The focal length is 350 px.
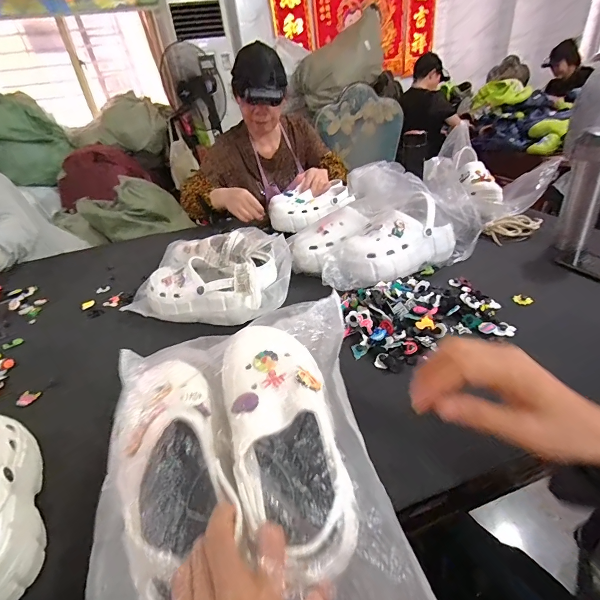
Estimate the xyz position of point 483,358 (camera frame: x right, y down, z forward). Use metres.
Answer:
(0.131, 0.042, 0.250)

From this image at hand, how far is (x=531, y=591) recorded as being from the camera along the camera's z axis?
19.00 inches

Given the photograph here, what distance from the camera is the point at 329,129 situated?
154.8cm

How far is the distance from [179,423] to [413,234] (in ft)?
1.794

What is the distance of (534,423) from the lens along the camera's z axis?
233 millimetres

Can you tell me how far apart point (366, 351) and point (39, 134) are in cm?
266.3

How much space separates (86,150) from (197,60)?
36.55 inches

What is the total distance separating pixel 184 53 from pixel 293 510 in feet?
9.354

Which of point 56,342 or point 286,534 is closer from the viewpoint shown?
point 286,534

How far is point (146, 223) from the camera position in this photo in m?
2.078

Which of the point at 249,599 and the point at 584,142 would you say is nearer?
the point at 249,599

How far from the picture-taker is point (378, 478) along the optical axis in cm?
31.5

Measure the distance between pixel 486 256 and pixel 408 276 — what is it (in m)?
0.219

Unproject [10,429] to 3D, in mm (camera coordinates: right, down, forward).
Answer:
(-342, 153, 419)

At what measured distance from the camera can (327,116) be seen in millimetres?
1528

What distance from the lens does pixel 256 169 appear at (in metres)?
1.234

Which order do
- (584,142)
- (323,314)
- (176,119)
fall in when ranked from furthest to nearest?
1. (176,119)
2. (584,142)
3. (323,314)

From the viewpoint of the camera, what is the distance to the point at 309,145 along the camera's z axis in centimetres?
124.6

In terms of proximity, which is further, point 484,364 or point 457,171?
point 457,171

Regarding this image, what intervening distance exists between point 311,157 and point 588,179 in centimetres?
84.4

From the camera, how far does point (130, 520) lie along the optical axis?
0.933 feet

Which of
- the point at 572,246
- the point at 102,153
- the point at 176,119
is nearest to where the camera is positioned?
the point at 572,246

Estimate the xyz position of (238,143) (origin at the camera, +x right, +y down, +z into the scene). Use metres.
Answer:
(-0.205, -0.527, 1.185)
